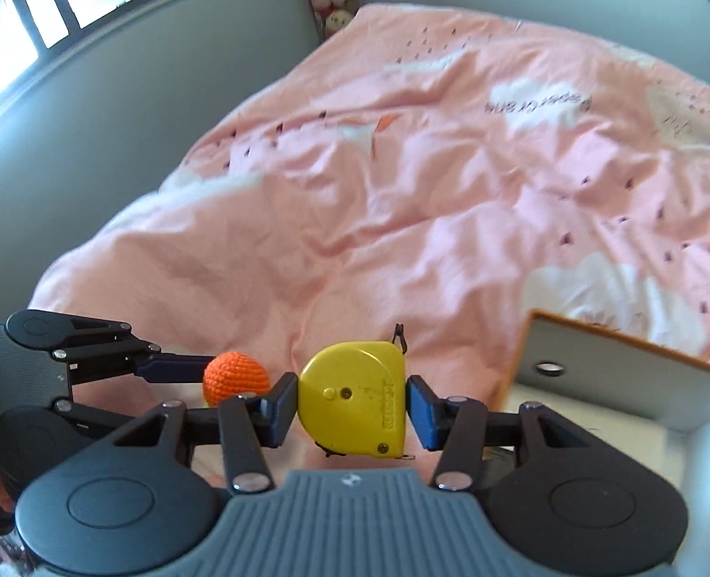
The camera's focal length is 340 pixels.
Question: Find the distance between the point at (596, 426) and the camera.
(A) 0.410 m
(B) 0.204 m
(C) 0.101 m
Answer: B

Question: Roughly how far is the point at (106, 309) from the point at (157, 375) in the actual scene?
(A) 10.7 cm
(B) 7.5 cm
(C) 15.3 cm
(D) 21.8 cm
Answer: A

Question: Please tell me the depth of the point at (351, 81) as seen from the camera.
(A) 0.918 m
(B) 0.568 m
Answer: B

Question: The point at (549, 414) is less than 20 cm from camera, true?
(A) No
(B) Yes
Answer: B

